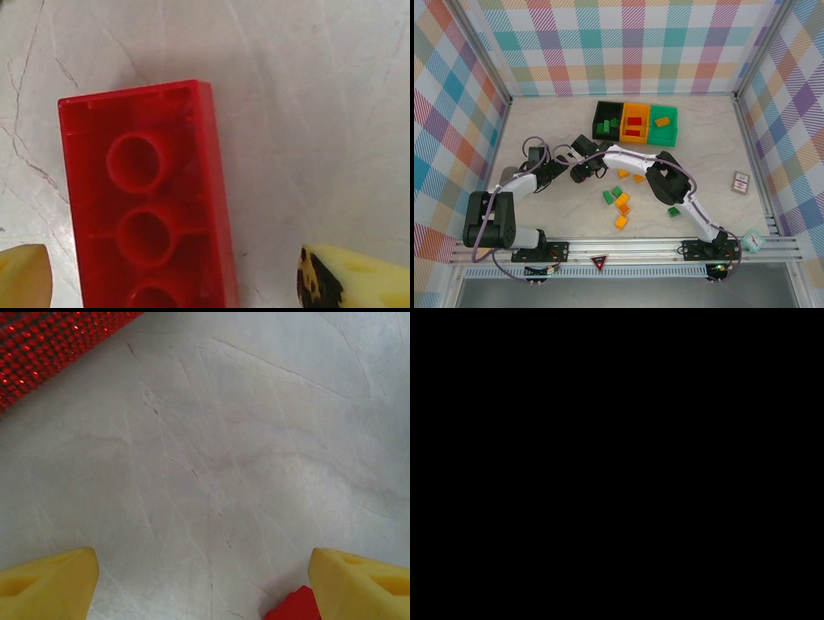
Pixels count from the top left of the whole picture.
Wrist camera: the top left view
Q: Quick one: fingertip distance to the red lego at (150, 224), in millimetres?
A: Approx. 10 millimetres.
